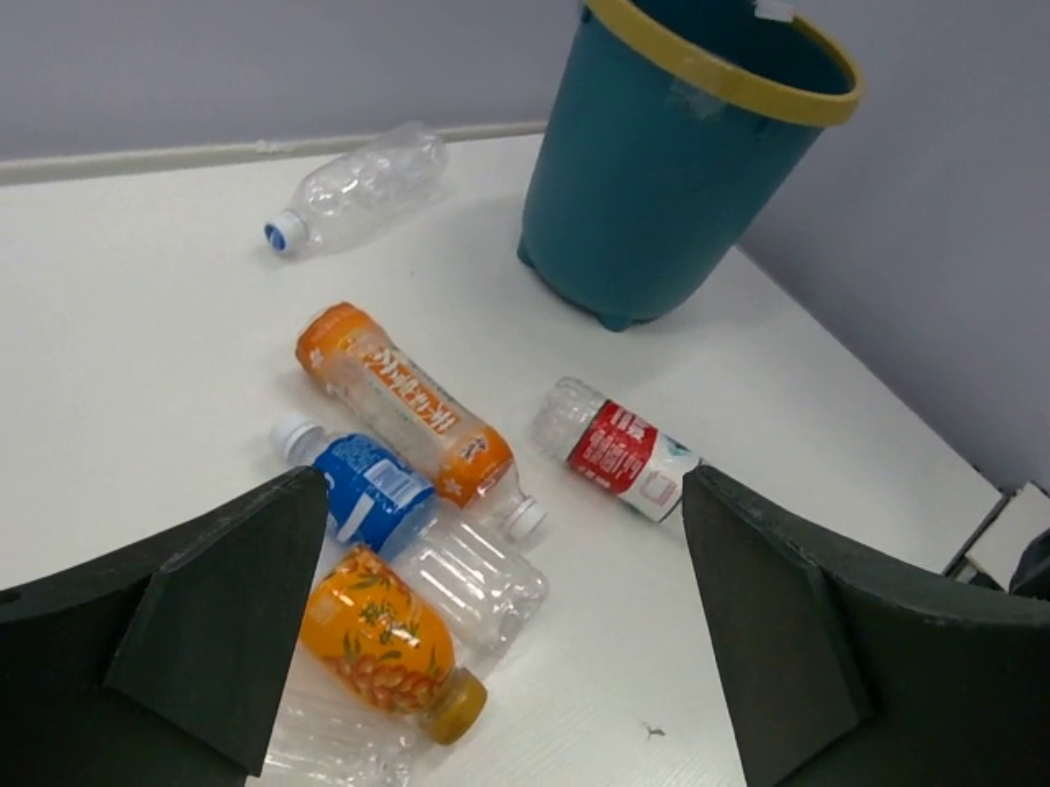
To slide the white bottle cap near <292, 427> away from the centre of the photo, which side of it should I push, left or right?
Right.
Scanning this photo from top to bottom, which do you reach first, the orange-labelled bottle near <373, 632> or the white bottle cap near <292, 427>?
The white bottle cap.
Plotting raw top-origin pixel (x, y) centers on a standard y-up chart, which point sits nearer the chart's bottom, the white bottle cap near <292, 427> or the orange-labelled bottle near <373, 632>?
The white bottle cap.
